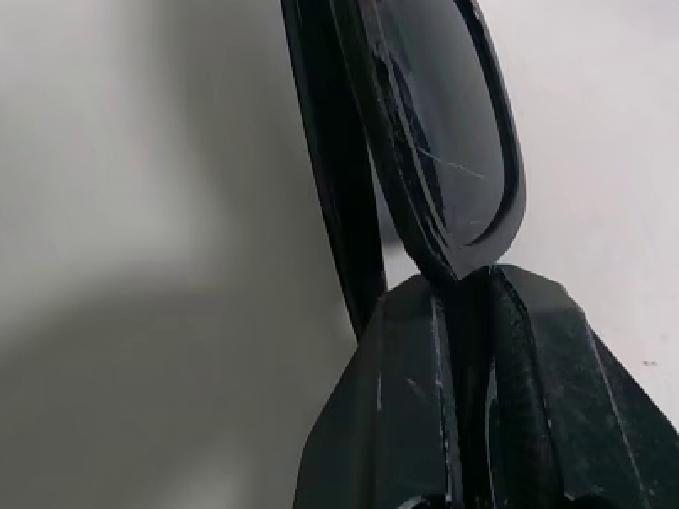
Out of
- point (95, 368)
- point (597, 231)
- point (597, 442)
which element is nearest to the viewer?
point (597, 442)

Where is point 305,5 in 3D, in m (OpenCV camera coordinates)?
(-0.005, -0.033, 0.089)

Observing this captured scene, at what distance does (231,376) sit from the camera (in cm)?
10.7

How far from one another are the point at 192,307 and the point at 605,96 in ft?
0.320

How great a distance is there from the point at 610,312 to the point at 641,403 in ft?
0.238

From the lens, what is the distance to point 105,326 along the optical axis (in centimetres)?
10.3

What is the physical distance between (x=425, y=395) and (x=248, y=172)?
5.7cm

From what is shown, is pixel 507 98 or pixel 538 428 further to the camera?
pixel 507 98

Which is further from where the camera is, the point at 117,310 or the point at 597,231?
the point at 597,231

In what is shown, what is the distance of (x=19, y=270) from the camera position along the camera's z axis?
101mm

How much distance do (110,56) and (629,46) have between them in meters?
0.109

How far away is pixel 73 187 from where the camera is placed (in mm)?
104

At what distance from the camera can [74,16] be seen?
10.7cm

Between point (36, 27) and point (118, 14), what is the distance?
12mm

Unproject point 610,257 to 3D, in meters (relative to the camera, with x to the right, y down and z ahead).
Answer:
(0.057, 0.001, 0.135)

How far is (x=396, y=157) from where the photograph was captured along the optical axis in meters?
0.082

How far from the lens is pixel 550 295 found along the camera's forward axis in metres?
0.082

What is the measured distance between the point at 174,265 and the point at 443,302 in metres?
0.044

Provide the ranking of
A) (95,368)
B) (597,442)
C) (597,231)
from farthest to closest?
(597,231), (95,368), (597,442)

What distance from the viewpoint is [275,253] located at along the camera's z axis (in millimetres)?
110

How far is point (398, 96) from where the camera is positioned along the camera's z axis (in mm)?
85

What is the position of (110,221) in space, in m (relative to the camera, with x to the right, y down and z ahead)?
(-0.035, -0.005, 0.105)

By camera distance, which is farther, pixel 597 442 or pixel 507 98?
pixel 507 98
